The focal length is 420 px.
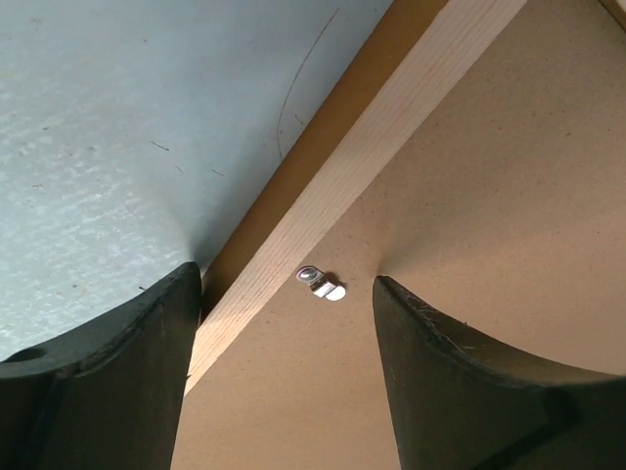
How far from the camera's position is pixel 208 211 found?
13.3cm

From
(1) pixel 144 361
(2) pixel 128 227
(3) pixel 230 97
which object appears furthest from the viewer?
(2) pixel 128 227

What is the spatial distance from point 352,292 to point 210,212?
0.207 ft

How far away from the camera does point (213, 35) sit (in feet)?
0.321

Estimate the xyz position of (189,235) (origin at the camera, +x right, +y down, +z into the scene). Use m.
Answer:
(-0.042, 0.000, 0.139)

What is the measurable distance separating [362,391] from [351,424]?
4.1cm

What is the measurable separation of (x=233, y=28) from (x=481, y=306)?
5.92 inches

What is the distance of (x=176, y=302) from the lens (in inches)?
4.53

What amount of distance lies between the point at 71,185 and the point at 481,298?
161 mm

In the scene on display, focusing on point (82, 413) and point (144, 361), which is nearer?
point (82, 413)

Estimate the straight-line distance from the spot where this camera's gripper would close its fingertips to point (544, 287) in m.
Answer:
0.114

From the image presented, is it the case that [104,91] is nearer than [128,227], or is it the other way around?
[104,91]

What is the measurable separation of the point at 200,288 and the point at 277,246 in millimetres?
34

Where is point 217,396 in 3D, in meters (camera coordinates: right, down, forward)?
(-0.047, 0.078, 0.202)

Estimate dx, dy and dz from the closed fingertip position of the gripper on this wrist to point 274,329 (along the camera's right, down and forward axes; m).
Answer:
(-0.006, 0.020, 0.022)

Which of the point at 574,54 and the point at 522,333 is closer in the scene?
the point at 574,54

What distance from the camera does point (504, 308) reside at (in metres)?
0.191

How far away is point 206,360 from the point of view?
15.8cm

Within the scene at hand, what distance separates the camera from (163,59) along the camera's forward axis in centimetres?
9.9

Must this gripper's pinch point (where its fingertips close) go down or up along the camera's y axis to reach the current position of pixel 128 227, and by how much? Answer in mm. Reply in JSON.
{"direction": "up", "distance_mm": 21}

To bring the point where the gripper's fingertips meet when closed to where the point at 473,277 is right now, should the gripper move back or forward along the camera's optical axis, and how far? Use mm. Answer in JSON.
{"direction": "forward", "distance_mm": 22}

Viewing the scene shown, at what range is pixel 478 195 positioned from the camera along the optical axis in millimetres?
139

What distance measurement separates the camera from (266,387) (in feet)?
0.666

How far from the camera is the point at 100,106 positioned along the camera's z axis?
0.103m

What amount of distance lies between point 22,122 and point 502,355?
12.3cm

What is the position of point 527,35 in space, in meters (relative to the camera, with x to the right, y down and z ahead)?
(0.052, -0.049, 0.105)

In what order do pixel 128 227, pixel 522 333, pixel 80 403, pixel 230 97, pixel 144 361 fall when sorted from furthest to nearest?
pixel 522 333
pixel 128 227
pixel 230 97
pixel 144 361
pixel 80 403
